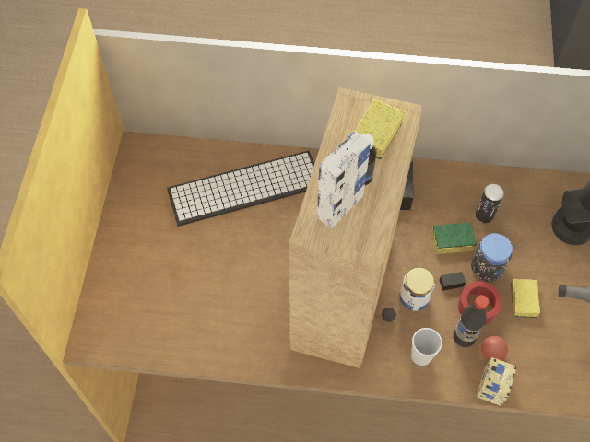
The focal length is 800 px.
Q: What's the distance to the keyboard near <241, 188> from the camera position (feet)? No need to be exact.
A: The keyboard near <241, 188> appears at a camera distance of 8 feet.
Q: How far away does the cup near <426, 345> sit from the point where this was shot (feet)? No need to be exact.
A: The depth at the cup near <426, 345> is 7 feet.
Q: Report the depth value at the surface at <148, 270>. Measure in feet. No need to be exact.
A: The depth of the surface at <148, 270> is 7 feet.
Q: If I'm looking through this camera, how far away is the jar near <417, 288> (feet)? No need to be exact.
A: The distance between the lens and the jar near <417, 288> is 7 feet.
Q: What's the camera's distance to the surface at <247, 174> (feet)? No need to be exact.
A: The surface at <247, 174> sits 8 feet from the camera.
